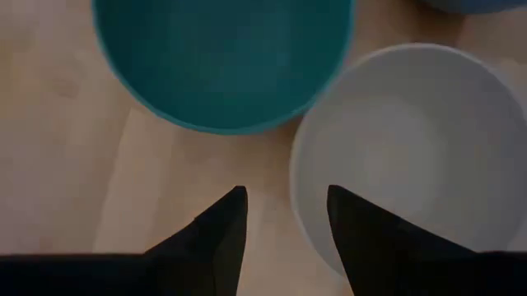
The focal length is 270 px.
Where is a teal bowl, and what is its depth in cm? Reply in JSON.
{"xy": [222, 57], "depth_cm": 20.2}
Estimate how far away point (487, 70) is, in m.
0.184
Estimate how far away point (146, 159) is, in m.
0.225
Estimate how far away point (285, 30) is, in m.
0.202
